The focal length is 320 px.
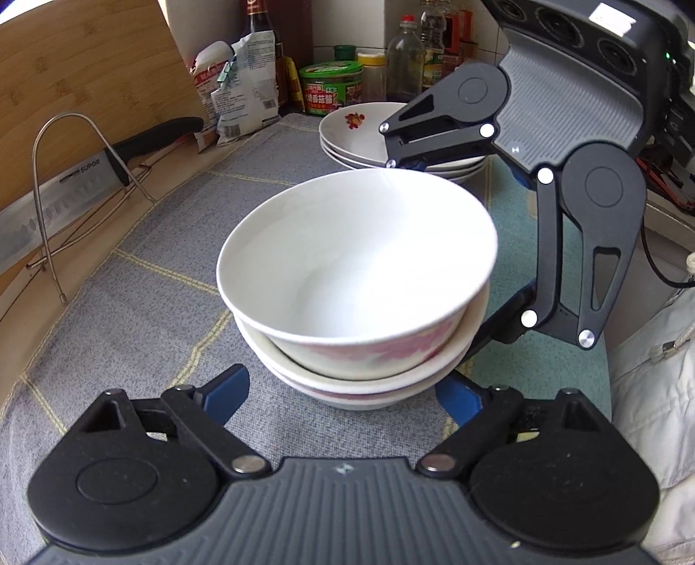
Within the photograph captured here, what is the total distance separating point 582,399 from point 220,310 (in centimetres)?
21.0

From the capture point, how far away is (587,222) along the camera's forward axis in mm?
102

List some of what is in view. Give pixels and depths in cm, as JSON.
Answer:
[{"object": "plates", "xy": [361, 131], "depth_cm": 35.6}, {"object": "grey checked cloth", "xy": [130, 304], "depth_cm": 21.5}, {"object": "green tin", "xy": [332, 87], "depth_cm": 42.2}]

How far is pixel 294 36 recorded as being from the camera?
0.427 m

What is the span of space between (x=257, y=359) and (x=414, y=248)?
111mm

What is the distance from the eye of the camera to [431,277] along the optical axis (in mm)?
140

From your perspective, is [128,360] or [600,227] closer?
[600,227]

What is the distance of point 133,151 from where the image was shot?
254 millimetres

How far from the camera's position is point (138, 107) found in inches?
10.20

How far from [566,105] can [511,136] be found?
1.31 inches

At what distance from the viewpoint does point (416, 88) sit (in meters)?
0.496

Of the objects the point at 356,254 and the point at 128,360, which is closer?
the point at 356,254

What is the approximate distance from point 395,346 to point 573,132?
12.2 cm

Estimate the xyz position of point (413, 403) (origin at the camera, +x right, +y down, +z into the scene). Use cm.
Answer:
(3.8, 6.2, 16.9)

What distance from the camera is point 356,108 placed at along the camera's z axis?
0.354 metres

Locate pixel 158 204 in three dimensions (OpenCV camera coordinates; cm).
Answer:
(-20.5, -9.6, 30.6)

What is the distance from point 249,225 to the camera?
141mm

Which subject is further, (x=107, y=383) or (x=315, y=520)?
(x=107, y=383)
